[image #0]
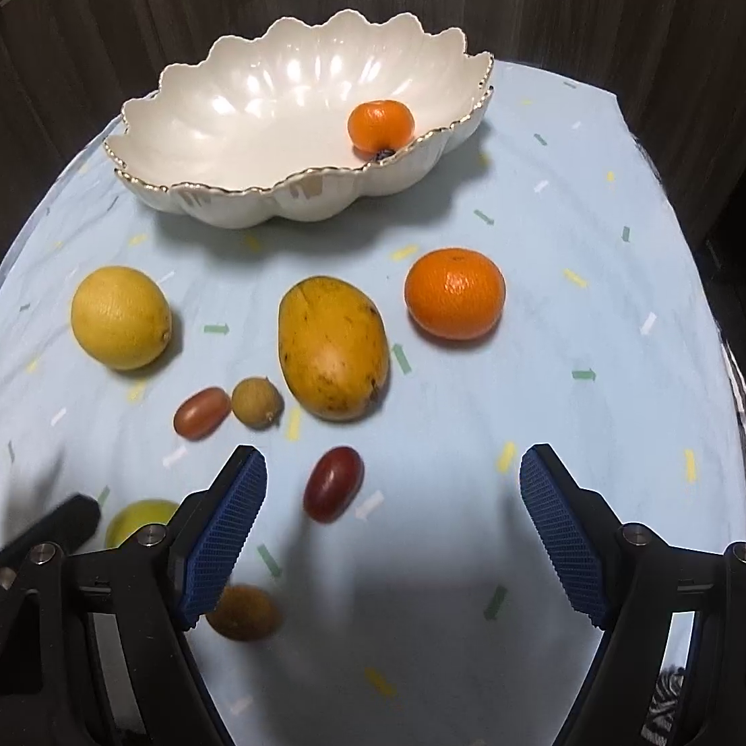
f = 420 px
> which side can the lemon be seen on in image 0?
Left
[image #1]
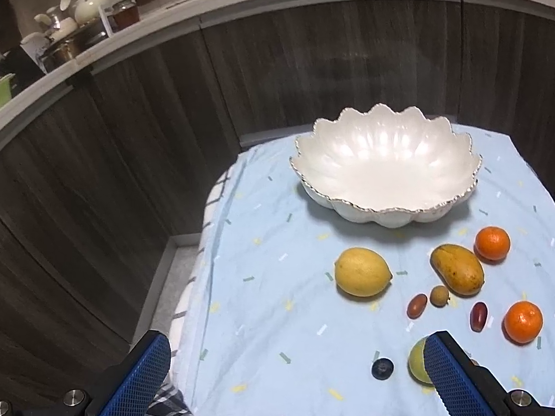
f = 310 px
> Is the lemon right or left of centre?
Right
